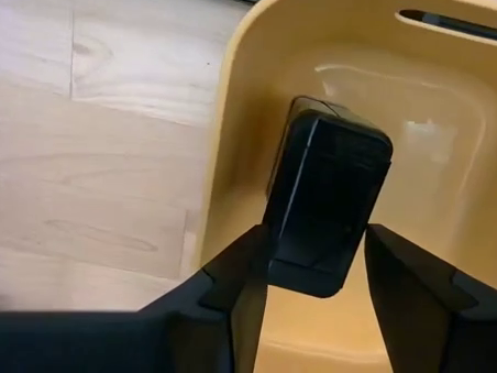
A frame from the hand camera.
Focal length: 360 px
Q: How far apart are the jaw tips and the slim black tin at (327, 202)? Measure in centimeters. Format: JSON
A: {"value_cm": 1.2}
